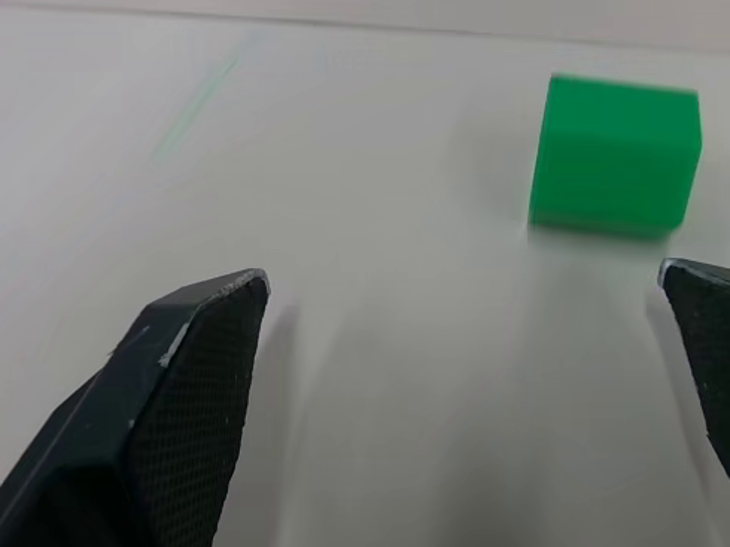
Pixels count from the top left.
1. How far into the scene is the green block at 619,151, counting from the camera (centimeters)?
11.2 cm.
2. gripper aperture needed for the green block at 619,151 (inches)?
1.2 in.
